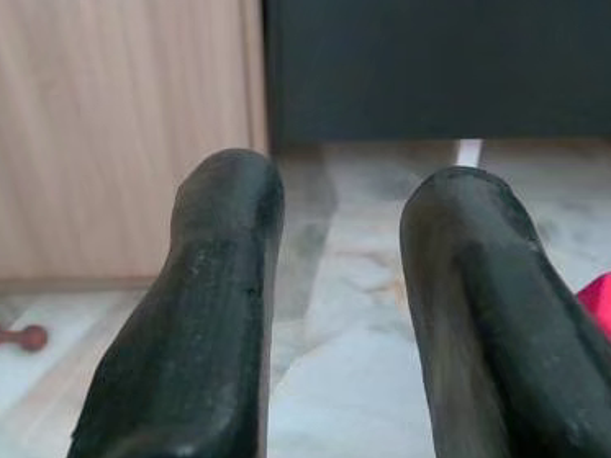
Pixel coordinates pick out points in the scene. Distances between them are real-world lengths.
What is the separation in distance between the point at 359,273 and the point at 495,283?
1.068 m

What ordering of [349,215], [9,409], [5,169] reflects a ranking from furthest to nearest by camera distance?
[349,215] > [9,409] > [5,169]

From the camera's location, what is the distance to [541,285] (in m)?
0.072

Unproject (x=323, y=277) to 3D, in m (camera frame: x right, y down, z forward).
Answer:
(0.029, 0.078, 1.130)

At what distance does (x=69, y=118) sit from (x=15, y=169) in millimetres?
116

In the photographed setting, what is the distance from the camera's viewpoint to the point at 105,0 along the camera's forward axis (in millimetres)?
705

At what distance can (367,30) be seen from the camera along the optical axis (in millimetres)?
916

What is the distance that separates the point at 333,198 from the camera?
126.6 centimetres

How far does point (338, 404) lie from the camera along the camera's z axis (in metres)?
0.961

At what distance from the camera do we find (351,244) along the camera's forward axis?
3.880 ft

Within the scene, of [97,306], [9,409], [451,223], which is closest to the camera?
[451,223]

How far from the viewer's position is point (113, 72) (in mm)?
767

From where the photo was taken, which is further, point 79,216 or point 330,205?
point 330,205

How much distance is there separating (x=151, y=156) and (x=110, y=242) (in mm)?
175

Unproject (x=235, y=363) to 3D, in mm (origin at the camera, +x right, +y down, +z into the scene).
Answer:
(-6, 12, 62)

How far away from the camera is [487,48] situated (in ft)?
3.095

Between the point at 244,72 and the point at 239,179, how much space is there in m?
0.704

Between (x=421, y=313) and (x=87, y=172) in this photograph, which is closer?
(x=421, y=313)

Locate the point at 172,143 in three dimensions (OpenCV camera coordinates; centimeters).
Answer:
(-16.9, -11.0, 84.2)

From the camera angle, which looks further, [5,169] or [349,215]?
[349,215]

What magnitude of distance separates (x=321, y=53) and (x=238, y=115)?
0.194 meters

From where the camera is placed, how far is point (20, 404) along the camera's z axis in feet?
3.123

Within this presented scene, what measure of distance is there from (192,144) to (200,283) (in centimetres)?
79.6
